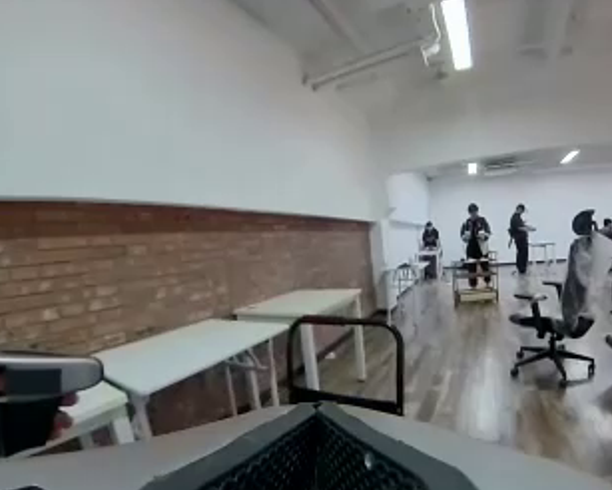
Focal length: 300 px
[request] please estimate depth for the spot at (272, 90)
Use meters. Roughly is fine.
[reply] It's roughly 2.33 m from the lens.
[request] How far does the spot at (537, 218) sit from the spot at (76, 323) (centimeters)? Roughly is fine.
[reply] Best guess: 677 cm.
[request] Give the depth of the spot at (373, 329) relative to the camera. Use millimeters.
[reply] Roughly 3643 mm.
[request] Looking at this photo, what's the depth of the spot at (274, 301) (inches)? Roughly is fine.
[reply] The spot at (274, 301) sits about 85 in away.
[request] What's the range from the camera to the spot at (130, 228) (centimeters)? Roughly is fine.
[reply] The camera is 141 cm from the spot at (130, 228).
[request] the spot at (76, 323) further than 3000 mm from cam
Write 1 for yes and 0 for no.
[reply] 0
